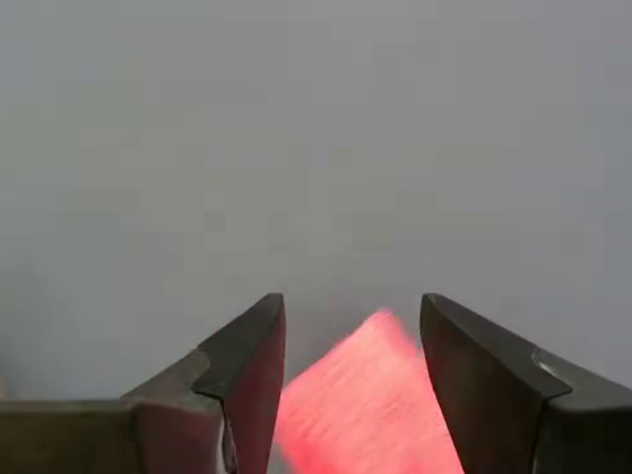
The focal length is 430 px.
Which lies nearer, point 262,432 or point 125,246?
point 262,432

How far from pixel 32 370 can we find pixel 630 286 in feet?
0.896

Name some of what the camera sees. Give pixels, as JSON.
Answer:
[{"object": "pink cloth", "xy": [362, 395]}]

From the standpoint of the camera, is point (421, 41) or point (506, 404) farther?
point (421, 41)

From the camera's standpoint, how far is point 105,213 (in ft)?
0.673

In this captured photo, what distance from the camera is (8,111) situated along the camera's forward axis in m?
0.214

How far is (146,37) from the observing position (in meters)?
0.215

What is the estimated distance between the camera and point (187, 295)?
0.198m

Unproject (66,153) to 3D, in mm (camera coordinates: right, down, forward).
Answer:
(-124, -42, 210)

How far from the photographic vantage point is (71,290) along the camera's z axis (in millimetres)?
200

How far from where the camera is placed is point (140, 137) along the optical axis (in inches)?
8.22

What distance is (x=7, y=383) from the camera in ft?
0.642

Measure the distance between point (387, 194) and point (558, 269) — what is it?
8.2 cm

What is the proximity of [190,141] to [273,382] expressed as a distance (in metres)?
0.151

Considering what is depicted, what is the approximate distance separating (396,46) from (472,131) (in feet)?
0.181

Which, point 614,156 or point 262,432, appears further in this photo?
point 614,156

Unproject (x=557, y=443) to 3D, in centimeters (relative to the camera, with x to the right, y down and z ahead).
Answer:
(3.2, 2.7, 5.6)

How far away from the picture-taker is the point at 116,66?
0.214 metres
